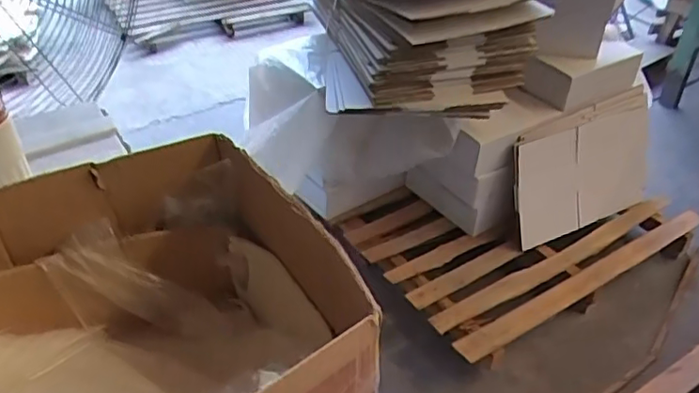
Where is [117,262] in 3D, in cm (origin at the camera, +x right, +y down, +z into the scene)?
(-20.7, 5.9, 52.5)

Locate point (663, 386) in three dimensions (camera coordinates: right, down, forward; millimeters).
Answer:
(697, 422, 1305)

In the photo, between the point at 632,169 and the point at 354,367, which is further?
the point at 632,169

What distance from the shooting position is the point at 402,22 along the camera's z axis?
1.227 metres

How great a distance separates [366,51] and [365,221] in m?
0.556

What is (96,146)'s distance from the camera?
0.897m

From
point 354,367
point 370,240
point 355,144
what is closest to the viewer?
point 354,367

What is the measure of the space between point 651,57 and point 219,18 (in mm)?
1753

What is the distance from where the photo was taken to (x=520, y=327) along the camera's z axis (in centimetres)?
147.0

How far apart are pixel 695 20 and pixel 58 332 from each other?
2.219 metres

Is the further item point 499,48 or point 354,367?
point 499,48

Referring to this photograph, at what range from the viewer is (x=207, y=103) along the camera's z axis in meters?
2.433

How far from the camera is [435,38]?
1254 mm

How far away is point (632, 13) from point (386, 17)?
1565 millimetres

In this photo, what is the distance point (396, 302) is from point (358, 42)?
65.9cm

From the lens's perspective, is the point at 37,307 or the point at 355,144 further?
the point at 355,144

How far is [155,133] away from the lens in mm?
2415

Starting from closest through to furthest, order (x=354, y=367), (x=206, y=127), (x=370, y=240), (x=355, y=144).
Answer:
(x=354, y=367) → (x=355, y=144) → (x=370, y=240) → (x=206, y=127)

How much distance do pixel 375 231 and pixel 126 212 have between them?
1181mm

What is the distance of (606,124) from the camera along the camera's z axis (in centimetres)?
162.0

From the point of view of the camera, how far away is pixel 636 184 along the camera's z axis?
1.725 metres

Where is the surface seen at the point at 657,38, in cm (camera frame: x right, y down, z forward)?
(123.3, -63.4, 236.4)

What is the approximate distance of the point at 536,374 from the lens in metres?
1.516
